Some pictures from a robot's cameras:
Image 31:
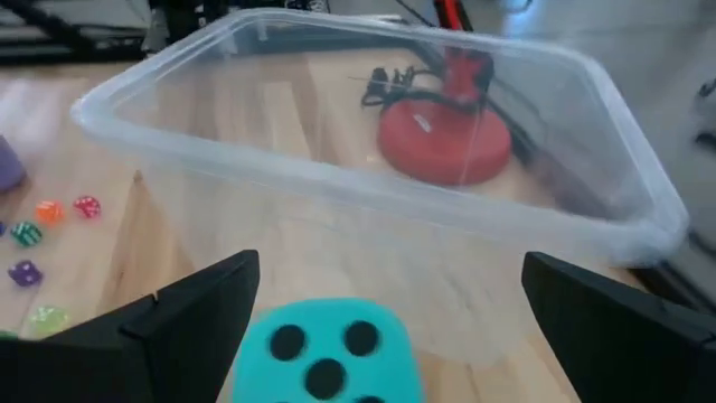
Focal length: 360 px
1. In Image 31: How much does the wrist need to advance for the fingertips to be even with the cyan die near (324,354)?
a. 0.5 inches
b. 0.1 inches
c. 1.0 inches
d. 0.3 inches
c.
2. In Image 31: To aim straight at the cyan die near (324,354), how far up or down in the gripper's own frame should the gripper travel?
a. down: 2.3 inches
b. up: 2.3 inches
a.
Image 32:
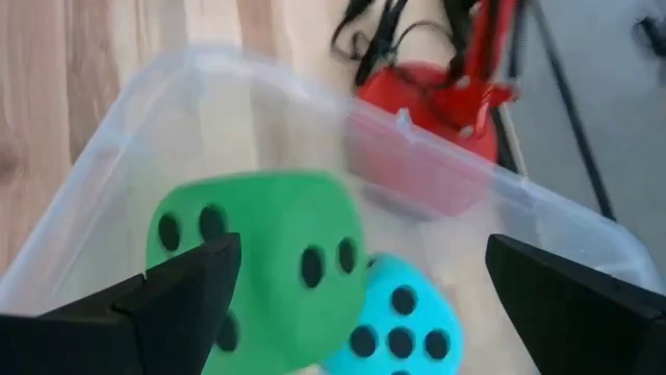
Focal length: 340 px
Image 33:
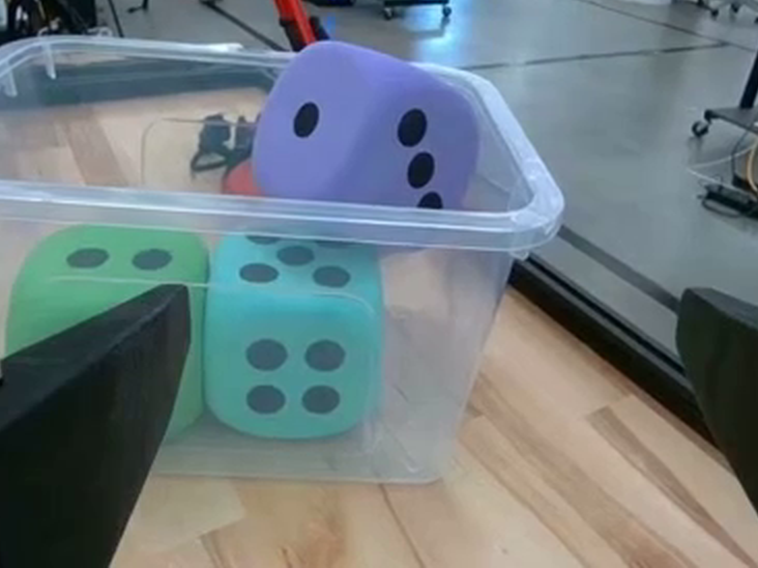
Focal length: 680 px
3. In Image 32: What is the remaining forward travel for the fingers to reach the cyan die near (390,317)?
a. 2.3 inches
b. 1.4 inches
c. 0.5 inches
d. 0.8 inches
a.
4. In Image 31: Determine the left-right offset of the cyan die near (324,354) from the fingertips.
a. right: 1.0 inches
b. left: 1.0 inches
b.
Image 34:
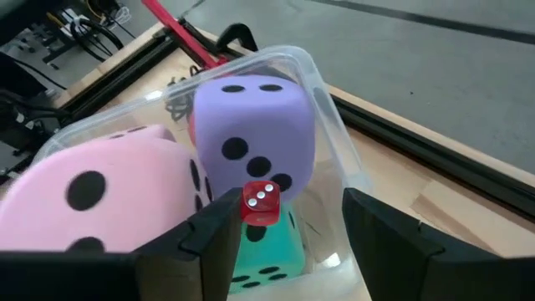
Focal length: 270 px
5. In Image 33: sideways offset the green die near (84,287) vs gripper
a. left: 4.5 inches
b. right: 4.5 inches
a.
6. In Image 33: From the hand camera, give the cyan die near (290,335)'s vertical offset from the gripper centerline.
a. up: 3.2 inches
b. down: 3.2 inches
b.
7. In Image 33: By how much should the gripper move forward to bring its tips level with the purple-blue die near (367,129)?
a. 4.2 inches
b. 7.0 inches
b.
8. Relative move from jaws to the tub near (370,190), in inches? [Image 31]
Left: 0.2 inches, up: 0.5 inches and forward: 1.1 inches.
